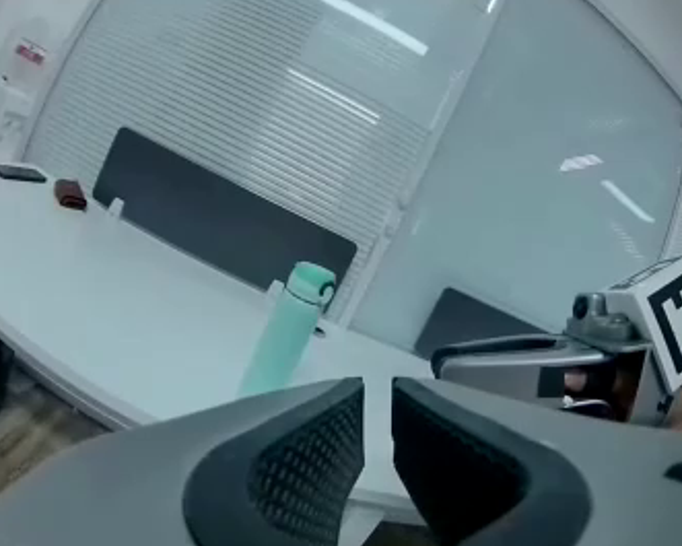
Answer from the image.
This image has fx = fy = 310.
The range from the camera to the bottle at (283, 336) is 42.3 centimeters.
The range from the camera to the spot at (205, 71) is 80.9 centimeters.
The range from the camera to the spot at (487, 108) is 87.8 centimeters.
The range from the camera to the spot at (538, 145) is 91.1 centimeters.
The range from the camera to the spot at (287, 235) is 89.0 centimeters.
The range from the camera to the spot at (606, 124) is 90.7 centimeters.
